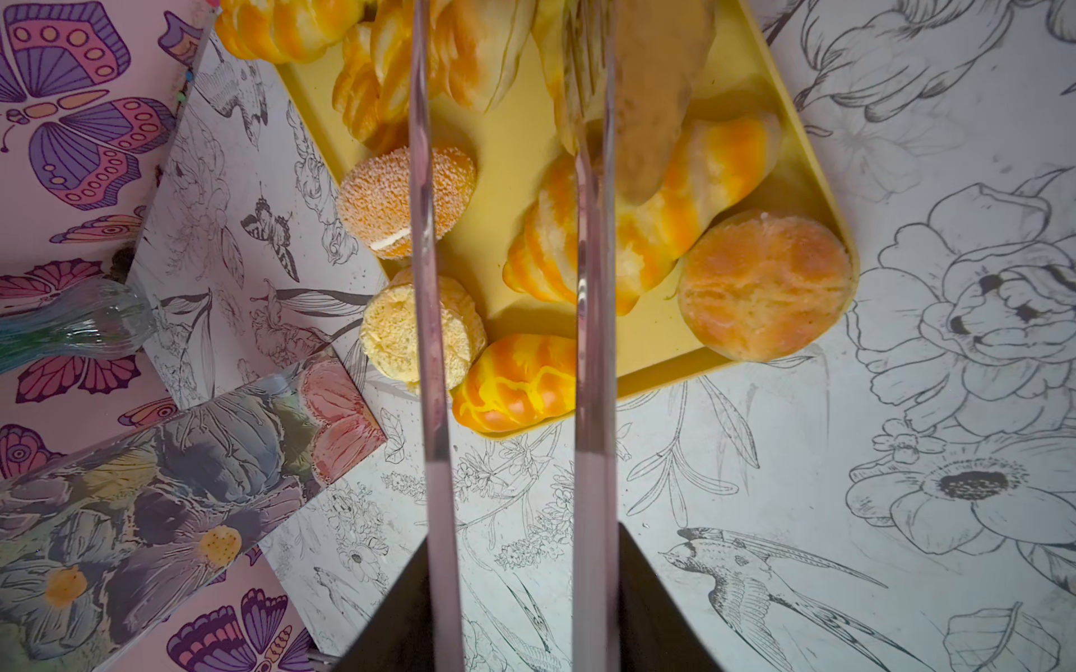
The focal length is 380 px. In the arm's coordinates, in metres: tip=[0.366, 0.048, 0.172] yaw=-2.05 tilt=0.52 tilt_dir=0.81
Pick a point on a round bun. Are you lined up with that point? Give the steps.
Round bun: at (763, 285)
Going straight down, the gripper lands at: (658, 340)
Offset right in the picture ≈ 0.046 m
Offset up in the picture ≈ 0.043 m
Picture right, in the arm's axes = (cos(yaw), sin(yaw)) = (cos(-2.05), sin(-2.05)) = (-0.461, -0.887)
Picture up, in the arm's axes = (-sin(yaw), cos(yaw)) = (0.887, -0.461)
Move = offset right × picture right + offset up × picture up = 0.046 × (-0.461, -0.887) + 0.043 × (0.887, -0.461) = (0.017, -0.061) m
Goal = tip + move = (0.366, 0.048) + (0.017, -0.061) = (0.383, -0.013) m
Length of the move = √(0.017² + (-0.061)²) = 0.063 m
Lined up (within 0.02 m)? 0.063 ≥ 0.02, so no
